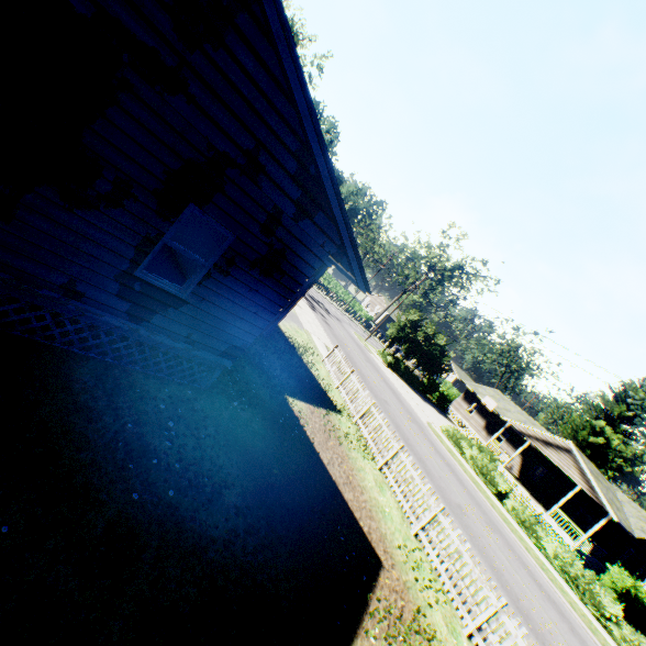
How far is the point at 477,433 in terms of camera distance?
41894 mm

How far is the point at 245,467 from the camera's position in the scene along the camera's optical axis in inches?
290

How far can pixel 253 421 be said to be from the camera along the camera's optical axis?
9.06 metres

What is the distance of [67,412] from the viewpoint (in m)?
5.27

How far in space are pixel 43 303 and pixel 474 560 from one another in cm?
1122

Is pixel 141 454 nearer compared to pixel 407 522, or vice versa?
pixel 141 454

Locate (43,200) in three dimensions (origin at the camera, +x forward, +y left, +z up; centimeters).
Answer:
(475, 388, 170)

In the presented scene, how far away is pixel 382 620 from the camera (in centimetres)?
675

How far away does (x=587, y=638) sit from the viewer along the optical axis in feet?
49.6

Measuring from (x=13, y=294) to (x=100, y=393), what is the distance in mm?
2027

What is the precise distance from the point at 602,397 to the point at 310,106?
5412 cm

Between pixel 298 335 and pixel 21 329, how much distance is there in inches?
591

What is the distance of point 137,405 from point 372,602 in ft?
19.5

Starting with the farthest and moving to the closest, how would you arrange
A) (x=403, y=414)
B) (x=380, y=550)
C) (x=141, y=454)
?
1. (x=403, y=414)
2. (x=380, y=550)
3. (x=141, y=454)

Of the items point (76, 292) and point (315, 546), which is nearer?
point (76, 292)

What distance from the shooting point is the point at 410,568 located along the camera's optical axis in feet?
29.4

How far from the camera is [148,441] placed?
19.7 ft

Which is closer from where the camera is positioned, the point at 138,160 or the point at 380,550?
the point at 138,160

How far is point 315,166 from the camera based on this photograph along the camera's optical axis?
6.43 metres

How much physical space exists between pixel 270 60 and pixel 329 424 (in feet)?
35.4

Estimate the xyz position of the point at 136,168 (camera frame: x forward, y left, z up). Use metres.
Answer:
(5.09, 2.75, 2.28)

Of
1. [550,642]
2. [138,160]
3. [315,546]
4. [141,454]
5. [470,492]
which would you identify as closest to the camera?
[138,160]

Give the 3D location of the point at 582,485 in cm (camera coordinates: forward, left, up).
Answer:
(2836, -2040, -1271)
